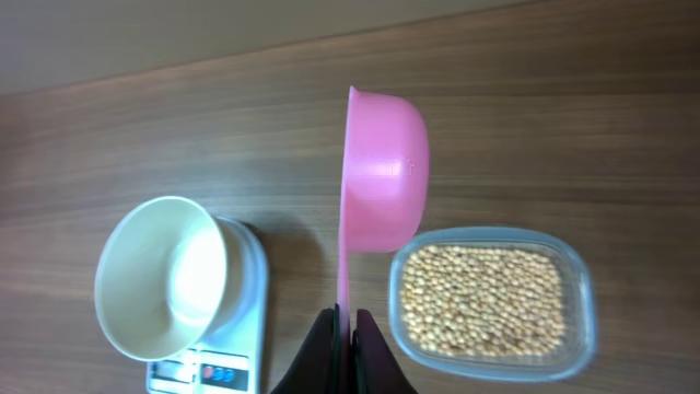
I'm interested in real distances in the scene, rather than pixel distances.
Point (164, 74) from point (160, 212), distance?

303 mm

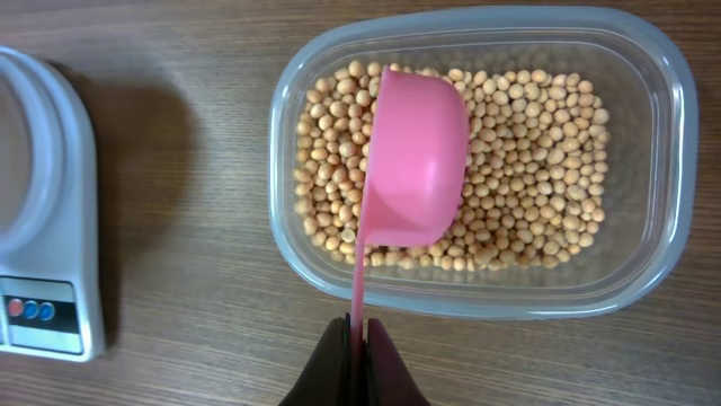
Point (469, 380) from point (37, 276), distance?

296 mm

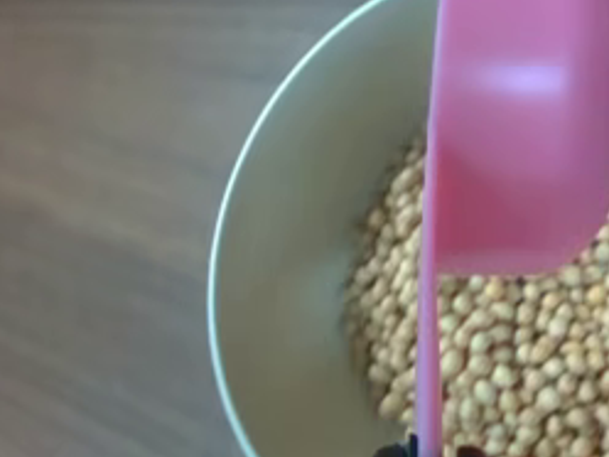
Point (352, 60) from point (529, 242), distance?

152 mm

